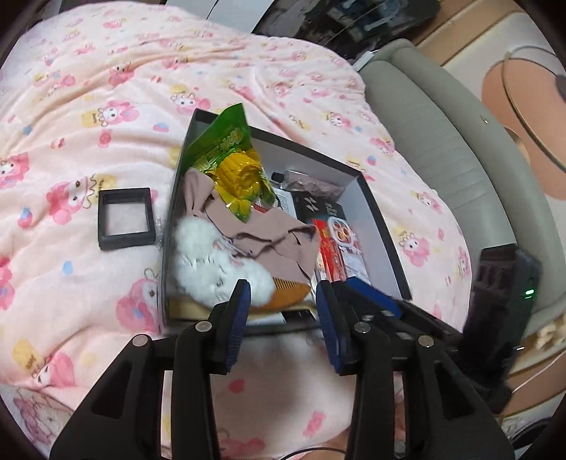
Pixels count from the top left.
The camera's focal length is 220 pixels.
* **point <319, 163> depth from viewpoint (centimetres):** 33.2
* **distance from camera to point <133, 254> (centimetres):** 19.6
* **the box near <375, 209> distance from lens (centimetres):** 33.6
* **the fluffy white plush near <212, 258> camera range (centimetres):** 17.2
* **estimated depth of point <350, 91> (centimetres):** 77.4
